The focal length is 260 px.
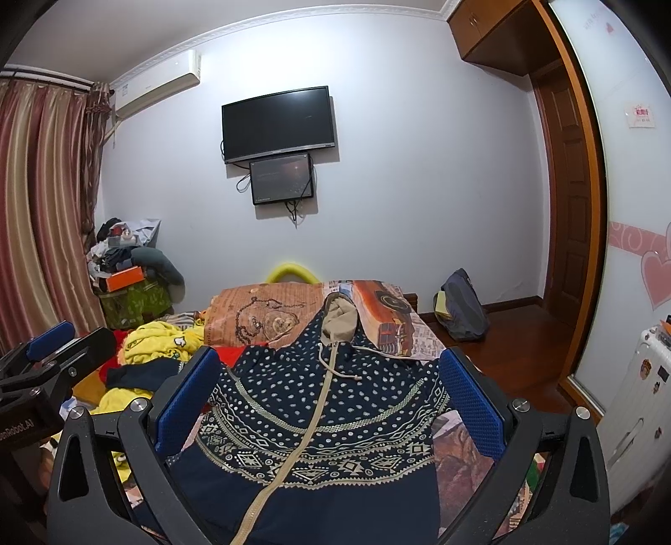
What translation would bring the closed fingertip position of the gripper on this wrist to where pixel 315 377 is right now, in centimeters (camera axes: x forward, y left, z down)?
(40.9, 2.7, 18.2)

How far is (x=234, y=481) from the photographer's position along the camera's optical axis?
0.816 ft

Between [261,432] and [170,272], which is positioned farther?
[170,272]

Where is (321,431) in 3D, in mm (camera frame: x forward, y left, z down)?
(381, 11, 258)

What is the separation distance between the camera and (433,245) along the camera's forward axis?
5.526 ft

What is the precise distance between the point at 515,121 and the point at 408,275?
1.59 metres

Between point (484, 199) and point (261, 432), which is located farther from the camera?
point (484, 199)

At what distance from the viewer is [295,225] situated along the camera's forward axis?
5.483ft

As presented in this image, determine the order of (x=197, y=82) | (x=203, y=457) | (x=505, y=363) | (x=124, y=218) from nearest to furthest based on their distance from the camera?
(x=203, y=457), (x=505, y=363), (x=197, y=82), (x=124, y=218)

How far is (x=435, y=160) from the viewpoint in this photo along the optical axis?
152.0 centimetres

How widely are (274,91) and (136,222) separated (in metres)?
1.38

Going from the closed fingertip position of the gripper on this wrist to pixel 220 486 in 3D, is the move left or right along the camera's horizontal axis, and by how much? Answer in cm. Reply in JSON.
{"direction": "left", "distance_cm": 14.3}

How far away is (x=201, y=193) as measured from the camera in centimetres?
161.2

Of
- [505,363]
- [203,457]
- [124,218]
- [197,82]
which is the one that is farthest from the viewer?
[124,218]

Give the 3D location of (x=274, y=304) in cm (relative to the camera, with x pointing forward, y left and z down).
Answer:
(94.6, 19.6, 10.0)

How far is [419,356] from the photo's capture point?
0.62 meters

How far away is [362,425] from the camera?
391 millimetres

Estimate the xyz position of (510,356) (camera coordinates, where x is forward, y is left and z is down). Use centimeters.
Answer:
(122.5, -110.7, 47.9)

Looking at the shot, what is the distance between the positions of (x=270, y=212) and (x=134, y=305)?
1128 millimetres

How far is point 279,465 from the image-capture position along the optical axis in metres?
0.29

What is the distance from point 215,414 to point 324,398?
230mm

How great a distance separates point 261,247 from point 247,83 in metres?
1.22

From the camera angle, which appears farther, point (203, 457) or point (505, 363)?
point (505, 363)

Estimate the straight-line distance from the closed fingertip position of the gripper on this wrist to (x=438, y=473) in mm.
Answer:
297

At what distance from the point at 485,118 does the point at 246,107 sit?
1.72m

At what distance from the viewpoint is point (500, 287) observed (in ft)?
5.77

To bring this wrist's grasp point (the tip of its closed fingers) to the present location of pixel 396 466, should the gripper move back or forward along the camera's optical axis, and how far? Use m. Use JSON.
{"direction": "forward", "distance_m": 0.146}
